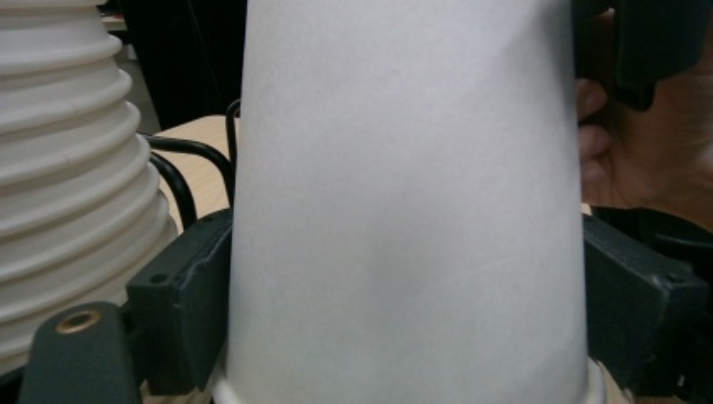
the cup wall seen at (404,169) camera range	55 mm
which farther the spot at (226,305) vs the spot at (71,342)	the spot at (226,305)
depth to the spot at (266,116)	65 mm
